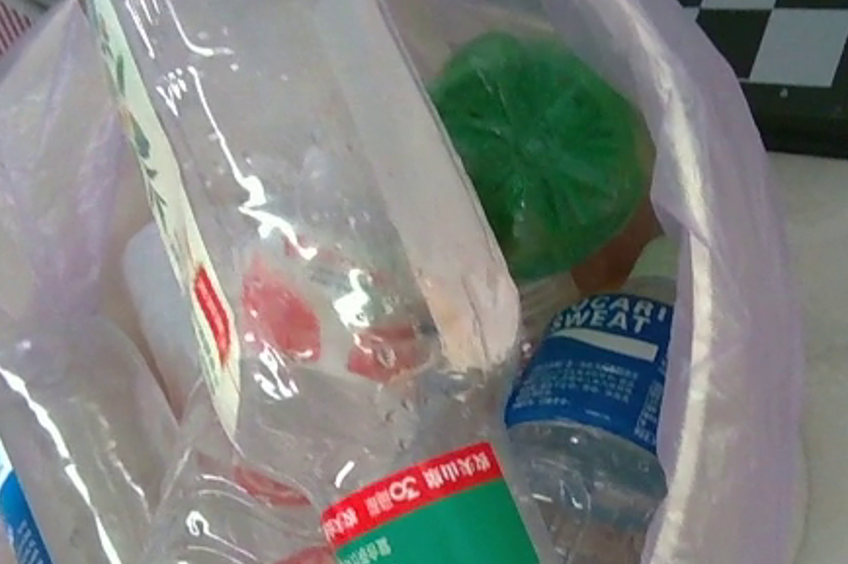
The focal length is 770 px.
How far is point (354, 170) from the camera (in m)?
0.150
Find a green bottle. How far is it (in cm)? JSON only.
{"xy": [542, 153], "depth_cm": 18.4}
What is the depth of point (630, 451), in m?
0.194
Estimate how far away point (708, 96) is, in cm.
12.6
